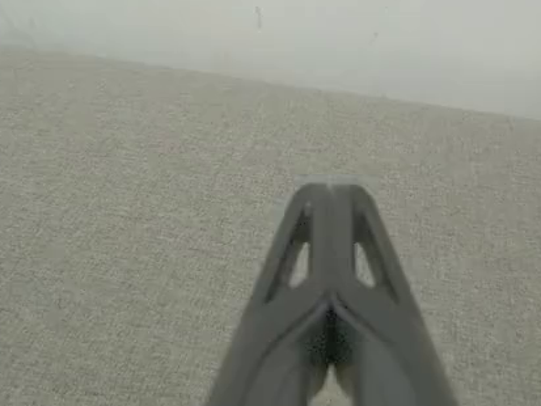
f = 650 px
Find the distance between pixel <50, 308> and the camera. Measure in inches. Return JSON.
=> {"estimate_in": 11.4}
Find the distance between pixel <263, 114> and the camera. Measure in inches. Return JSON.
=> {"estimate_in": 16.3}
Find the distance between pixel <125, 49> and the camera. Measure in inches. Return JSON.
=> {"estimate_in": 23.6}
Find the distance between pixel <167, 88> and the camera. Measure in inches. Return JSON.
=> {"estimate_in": 17.1}
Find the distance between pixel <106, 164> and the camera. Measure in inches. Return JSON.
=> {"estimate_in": 14.4}
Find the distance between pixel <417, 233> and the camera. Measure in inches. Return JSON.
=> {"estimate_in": 12.9}
